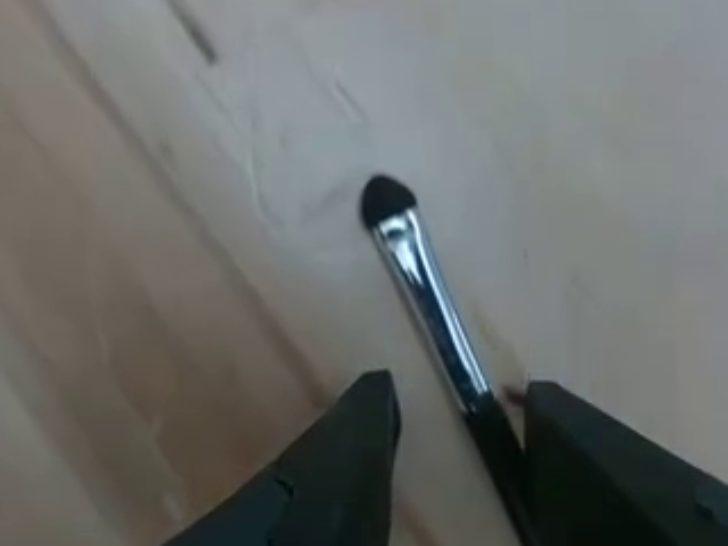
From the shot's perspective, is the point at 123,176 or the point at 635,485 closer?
the point at 635,485

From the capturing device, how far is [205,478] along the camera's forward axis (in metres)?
0.098

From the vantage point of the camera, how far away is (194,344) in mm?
99

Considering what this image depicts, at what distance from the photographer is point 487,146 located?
10.7 centimetres

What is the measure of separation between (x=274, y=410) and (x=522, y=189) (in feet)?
0.154

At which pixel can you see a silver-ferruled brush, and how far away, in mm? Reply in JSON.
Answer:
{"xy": [419, 276], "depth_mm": 103}

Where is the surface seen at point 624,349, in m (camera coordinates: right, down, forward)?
(0.038, 0.011, 0.108)

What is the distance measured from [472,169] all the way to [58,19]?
59 mm

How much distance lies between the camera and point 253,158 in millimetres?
102

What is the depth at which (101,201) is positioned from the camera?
0.322 feet

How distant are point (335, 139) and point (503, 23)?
3.1cm

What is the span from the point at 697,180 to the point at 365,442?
6.7 centimetres

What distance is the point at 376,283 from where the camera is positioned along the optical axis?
10.3 cm

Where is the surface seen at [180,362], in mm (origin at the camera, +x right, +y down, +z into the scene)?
(-24, 12, 98)

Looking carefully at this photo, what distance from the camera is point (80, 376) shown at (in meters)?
0.097

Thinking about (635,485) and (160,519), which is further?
(160,519)

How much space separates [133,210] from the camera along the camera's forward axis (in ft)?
0.324

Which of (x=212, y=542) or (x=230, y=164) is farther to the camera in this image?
(x=230, y=164)
